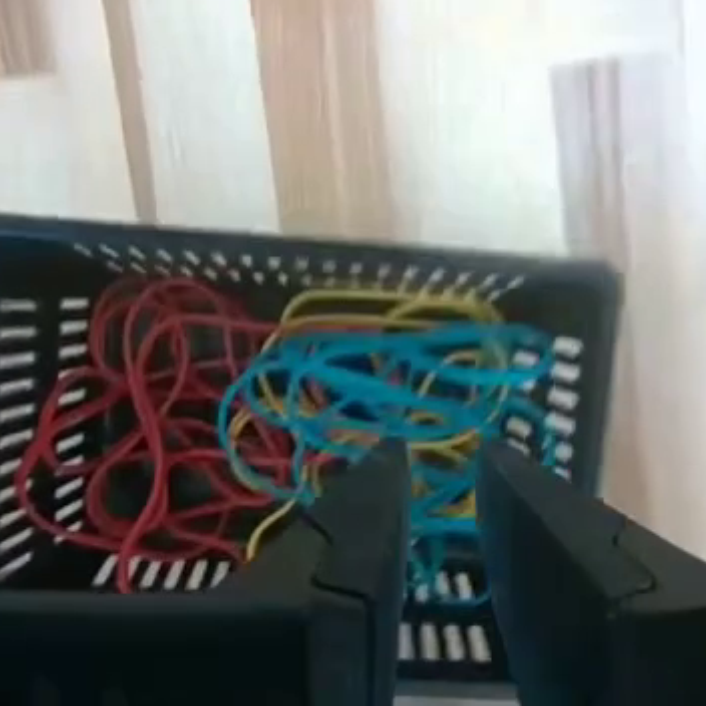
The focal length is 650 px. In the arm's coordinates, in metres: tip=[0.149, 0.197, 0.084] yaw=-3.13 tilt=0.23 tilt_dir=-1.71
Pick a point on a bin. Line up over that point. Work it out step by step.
Bin: at (19, 386)
Spot straight below the gripper: (408, 373)
Error right in the picture ≈ -0.104 m
Error up in the picture ≈ 0.000 m
Picture right, in the arm's axes = (cos(yaw), sin(yaw)) = (cos(-3.13), sin(-3.13)) = (-1.000, -0.012)
Picture up, in the arm's axes = (-sin(yaw), cos(yaw)) = (0.012, -1.000)
Move = error right · picture right + error up · picture up = -0.104 · (-1.000, -0.012) + 0.000 · (0.012, -1.000) = (0.104, 0.001) m
Target = tip + move = (0.149, 0.197) + (0.104, 0.001) = (0.253, 0.198) m
Length of the move = √(0.104² + 0.001²) = 0.104 m
Lined up before the move (within 0.02 m)? 0.104 ≥ 0.02, so no
